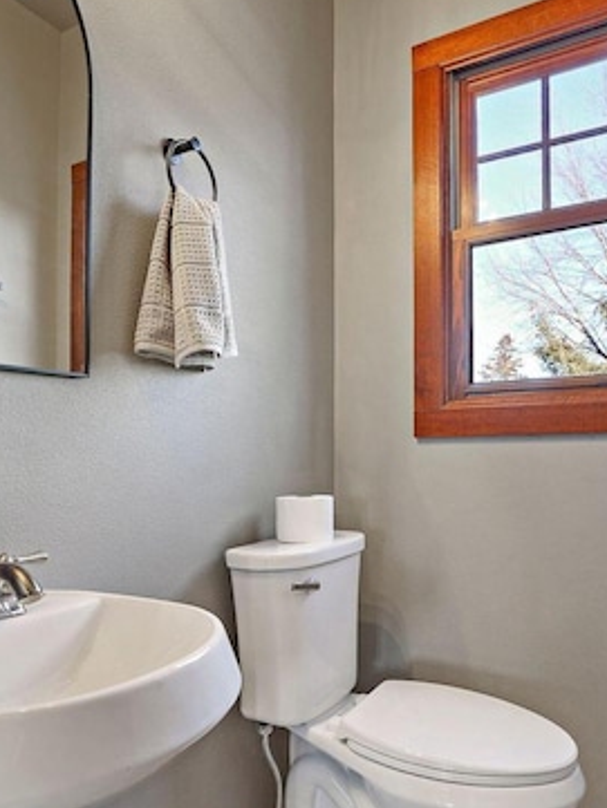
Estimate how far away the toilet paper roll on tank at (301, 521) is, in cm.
145.2
